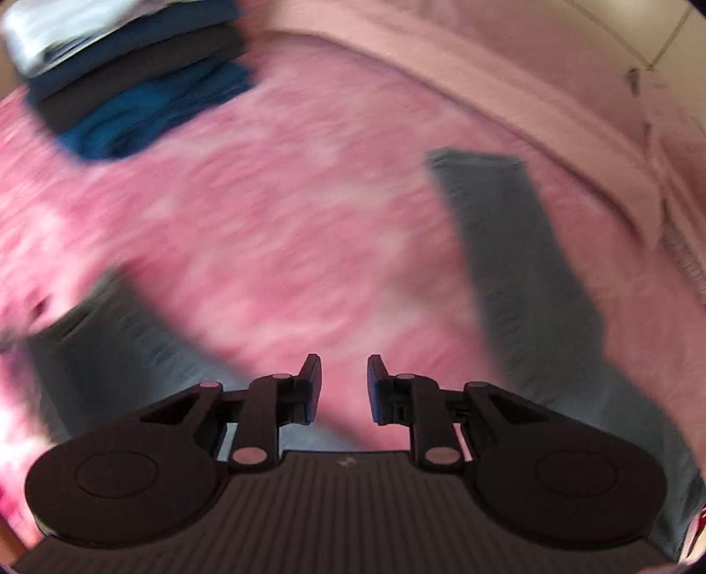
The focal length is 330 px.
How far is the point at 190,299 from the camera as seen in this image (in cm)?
23.2

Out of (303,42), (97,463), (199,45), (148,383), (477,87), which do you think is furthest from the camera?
(303,42)

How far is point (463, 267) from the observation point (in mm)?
306

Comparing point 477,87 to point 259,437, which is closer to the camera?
point 259,437

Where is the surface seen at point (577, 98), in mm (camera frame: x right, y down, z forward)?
(342, -277, 338)

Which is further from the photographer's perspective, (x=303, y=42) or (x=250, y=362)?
(x=303, y=42)

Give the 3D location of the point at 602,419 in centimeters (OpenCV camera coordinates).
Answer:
(28.6, 14.9, 26.2)

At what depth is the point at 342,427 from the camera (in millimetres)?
216

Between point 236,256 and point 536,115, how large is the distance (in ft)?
1.44

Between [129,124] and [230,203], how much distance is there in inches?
5.53

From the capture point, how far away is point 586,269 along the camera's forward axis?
1.163 feet

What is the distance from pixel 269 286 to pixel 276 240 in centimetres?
4.4

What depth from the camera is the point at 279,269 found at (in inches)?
10.30

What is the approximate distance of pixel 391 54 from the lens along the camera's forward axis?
391 mm

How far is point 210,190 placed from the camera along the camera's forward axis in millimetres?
280

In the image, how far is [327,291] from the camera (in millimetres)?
263

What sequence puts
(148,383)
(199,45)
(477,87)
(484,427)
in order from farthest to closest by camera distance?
(477,87) > (199,45) > (148,383) > (484,427)

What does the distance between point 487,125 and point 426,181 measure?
196 mm

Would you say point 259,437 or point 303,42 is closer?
point 259,437

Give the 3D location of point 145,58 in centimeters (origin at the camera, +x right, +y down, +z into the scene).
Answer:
(-19.4, -22.0, 21.8)

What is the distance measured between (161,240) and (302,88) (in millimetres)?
279

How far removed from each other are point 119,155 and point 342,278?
10.02 inches

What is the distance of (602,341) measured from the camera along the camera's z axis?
0.31 m
